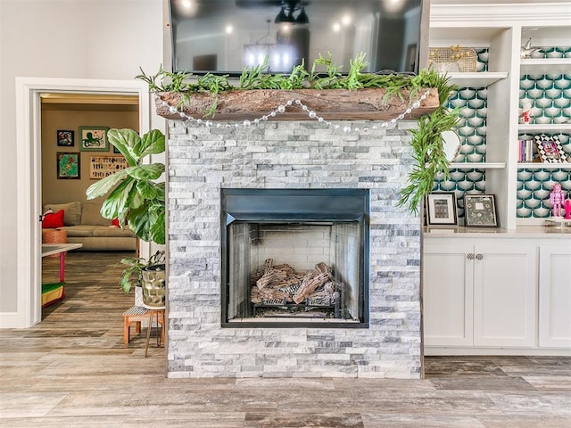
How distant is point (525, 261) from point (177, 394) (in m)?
2.34

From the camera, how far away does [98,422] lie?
6.63 feet

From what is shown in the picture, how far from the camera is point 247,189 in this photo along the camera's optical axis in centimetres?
249

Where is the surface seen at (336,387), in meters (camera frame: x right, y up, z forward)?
(0.29, -0.99, 2.38)

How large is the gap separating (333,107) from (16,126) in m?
2.66

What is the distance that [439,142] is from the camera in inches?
92.5

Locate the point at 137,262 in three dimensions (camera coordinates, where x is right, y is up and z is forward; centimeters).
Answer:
(-107, -35, 303)

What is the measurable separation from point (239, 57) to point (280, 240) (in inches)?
45.9

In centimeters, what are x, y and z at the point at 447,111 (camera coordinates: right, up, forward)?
(99, 63, 255)

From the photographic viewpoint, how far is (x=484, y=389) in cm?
239

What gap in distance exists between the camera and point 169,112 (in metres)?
2.30

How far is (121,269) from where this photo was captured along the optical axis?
6.04m

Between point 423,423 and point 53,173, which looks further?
point 53,173

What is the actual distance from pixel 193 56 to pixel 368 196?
4.30 feet

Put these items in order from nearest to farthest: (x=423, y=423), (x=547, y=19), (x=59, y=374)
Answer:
(x=423, y=423) < (x=59, y=374) < (x=547, y=19)

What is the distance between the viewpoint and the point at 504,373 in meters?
2.60

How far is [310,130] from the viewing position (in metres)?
2.46

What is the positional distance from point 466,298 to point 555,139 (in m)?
1.58

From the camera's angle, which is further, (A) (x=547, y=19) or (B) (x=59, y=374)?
(A) (x=547, y=19)

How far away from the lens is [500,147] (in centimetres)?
317

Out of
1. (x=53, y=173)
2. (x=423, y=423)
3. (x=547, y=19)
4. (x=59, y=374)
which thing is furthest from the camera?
(x=53, y=173)

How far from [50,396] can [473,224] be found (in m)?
3.00
